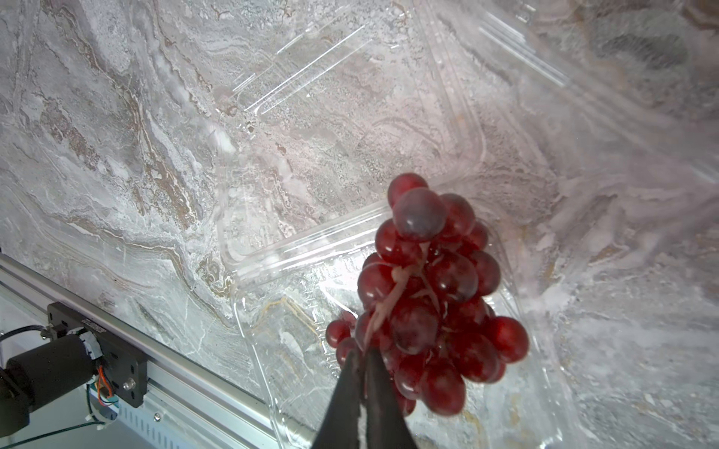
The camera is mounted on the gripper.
How far away does the marble desk seen at (117,155) sit from the point where this was shot? (Unit: m) Return JSON.
Answer:
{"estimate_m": 0.275}
checking depth order, point (642,305) or point (90,286) nearer the camera? Return JSON.
Answer:
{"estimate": "point (642,305)"}
What is the distance between the camera and point (334,172)? (Unit: m) Return JSON.
Answer:
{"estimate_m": 0.191}
How far from the camera would you say point (343,39) is? (Unit: m) Return JSON.
Answer:
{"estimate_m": 0.175}
The marble desk seen at (117,155) is how far from point (334,172)? (Unit: m) Return JSON.
Answer:
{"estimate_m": 0.262}
Point (561,390) — depth? (Unit: m) Return JSON.
Answer:
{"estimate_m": 0.158}
Report the depth value at point (646,307). (Unit: m) Return JSON.
Answer:
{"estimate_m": 0.138}
What's the z-distance of point (280,89) from the camera? (Unit: m) Return JSON.
Answer:
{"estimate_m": 0.197}
